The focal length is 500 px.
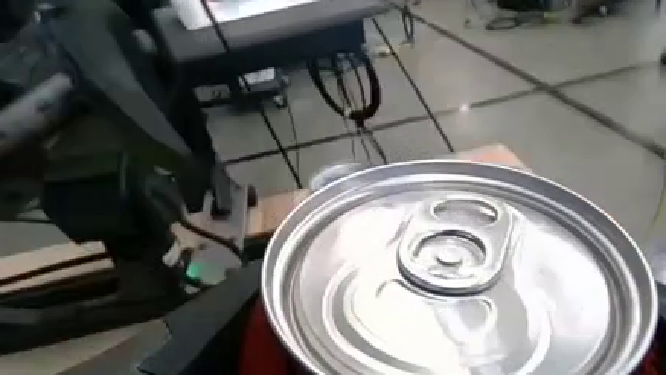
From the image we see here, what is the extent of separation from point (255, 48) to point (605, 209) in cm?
159.7

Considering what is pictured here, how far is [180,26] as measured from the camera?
87.9 cm

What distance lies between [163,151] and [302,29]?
2.222ft

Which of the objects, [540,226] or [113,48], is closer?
[540,226]

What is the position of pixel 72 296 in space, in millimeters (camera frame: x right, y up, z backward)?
(-252, -106, -497)

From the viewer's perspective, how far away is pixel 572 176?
2.091 meters

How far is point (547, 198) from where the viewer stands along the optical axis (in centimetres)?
8.9

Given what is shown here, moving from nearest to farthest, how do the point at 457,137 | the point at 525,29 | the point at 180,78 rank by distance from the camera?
the point at 180,78 < the point at 457,137 < the point at 525,29

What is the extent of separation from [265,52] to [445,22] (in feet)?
14.412

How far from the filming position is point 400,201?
3.65 inches

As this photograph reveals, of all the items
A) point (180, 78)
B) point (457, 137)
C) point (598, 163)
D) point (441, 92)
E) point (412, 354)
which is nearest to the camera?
point (412, 354)

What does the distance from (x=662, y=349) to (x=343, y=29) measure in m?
0.824

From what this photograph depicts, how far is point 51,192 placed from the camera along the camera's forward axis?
398 mm

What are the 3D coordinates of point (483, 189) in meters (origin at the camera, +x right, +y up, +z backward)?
(0.029, 0.000, -0.093)

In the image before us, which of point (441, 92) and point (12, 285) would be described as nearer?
point (12, 285)

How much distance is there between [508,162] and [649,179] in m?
1.768

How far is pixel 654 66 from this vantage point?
2.984 meters

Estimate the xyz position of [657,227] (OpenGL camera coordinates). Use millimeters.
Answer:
(1156, -143, -1677)

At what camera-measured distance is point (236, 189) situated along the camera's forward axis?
610 millimetres

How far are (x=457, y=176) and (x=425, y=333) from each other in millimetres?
37

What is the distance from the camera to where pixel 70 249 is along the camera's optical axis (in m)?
0.571

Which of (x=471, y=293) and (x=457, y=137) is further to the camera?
(x=457, y=137)

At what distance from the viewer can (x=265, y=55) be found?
0.809 metres
